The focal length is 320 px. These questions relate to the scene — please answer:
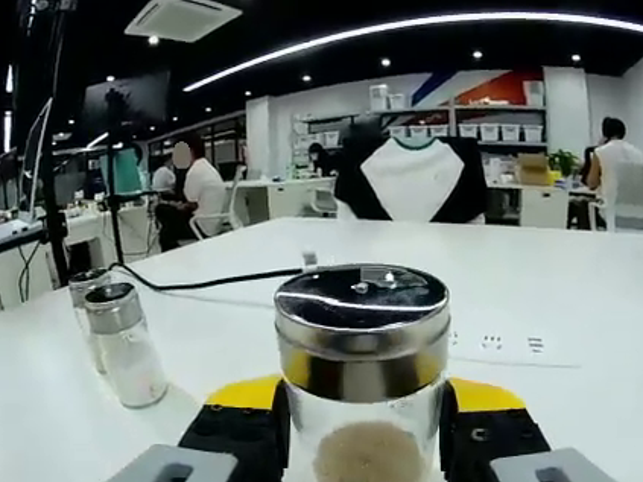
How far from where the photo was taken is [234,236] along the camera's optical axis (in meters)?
0.807

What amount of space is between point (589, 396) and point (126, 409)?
0.346 metres

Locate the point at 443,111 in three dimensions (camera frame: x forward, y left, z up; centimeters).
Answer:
(433.2, -179.8, 197.6)

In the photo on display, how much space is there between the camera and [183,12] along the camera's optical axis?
7.174ft

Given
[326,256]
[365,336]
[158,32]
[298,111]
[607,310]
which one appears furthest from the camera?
[298,111]

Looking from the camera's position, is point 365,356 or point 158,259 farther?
point 158,259

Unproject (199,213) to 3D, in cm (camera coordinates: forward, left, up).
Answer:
(227.5, 91.3, 19.9)

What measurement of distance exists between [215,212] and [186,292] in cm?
201.4

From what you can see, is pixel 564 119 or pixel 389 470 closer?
pixel 389 470

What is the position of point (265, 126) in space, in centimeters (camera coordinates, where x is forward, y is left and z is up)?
(546.2, 105.0, 202.9)

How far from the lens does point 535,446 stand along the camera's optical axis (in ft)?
0.169

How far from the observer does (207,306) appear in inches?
15.16

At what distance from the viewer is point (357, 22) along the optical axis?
336.0 centimetres

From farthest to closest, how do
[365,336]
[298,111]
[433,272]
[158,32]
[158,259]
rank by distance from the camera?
[298,111]
[158,32]
[158,259]
[433,272]
[365,336]

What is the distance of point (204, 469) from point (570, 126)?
16.327 ft

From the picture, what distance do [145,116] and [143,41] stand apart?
7.700 ft

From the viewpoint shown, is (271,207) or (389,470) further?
(271,207)

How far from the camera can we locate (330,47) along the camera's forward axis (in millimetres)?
4239

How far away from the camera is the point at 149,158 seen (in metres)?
5.419

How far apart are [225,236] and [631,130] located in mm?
5194

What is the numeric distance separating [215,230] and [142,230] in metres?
0.600

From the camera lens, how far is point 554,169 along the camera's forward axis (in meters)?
2.181

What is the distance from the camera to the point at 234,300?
40.3 cm
